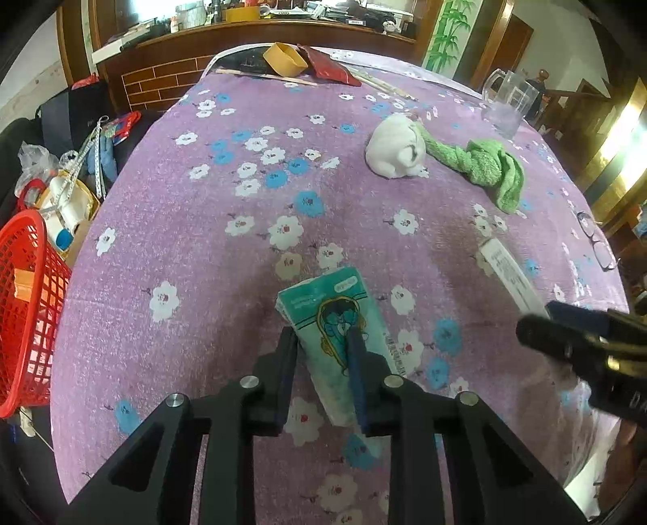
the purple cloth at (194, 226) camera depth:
16cm.
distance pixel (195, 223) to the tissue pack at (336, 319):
12cm.
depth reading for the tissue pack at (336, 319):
12cm.
